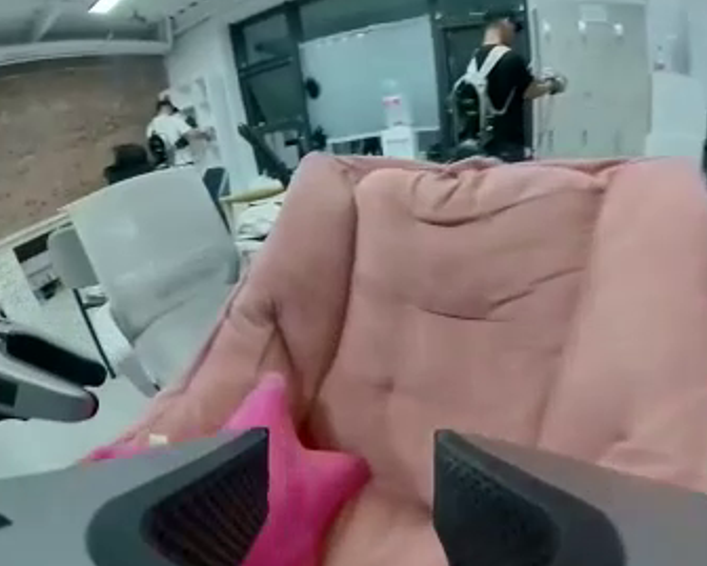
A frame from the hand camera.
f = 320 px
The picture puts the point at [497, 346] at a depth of 397 mm.
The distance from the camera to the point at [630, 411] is 218 mm.
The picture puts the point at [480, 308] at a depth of 414 mm.
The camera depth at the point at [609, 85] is 1857 mm.
